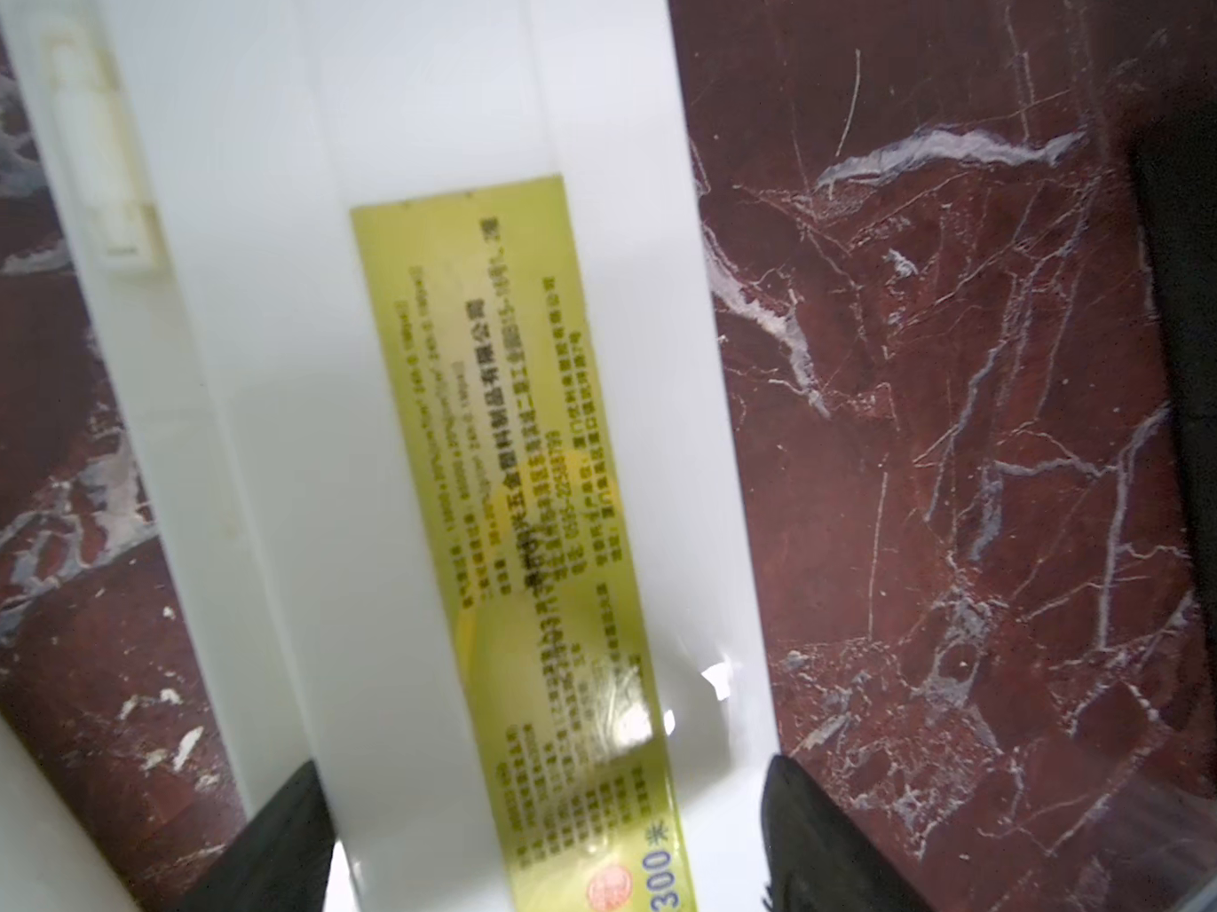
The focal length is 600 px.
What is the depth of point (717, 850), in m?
0.103
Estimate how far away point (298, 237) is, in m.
0.077
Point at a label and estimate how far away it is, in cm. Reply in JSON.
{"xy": [468, 256], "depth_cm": 8.2}
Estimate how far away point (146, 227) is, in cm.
7.4
